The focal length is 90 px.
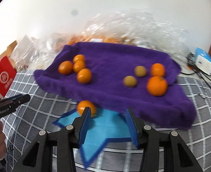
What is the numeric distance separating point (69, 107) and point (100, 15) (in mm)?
343

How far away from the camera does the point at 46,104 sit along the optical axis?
7.53 inches

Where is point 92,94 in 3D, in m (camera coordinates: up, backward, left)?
(-0.016, -0.162, 0.022)

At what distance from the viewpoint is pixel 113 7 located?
30.4 centimetres

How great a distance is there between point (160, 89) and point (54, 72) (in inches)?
10.48

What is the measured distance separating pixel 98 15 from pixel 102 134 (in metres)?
0.39

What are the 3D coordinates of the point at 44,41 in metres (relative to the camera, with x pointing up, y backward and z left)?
(0.201, -0.327, 0.277)

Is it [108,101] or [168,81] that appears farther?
[168,81]

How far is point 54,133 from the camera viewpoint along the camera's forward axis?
6.7 cm

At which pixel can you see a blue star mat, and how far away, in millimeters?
[104, 128], 152 millimeters

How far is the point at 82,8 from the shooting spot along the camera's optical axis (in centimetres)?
32.4

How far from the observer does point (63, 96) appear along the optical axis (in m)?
0.20

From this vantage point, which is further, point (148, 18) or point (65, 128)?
point (148, 18)

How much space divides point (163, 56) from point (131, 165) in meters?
0.29

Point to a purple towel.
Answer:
[110, 61]

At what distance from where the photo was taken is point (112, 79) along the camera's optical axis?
0.736ft

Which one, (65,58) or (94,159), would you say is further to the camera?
(65,58)

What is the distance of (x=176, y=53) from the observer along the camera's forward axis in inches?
11.15

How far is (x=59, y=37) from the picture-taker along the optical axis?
0.35 meters
